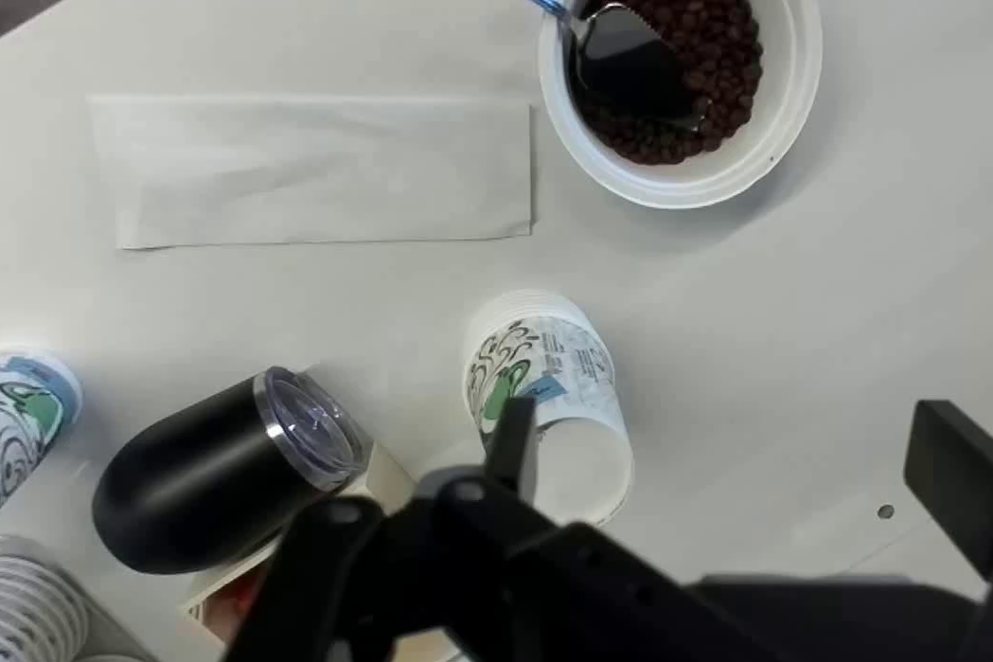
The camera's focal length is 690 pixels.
As a diptych made by cutting this image in two, which panel omits the part of the white tissue paper at (233, 169), left or right?
Right
Going by the picture, should the white tissue paper at (233, 169) be shifted left or right to make it more off-centre?
Left
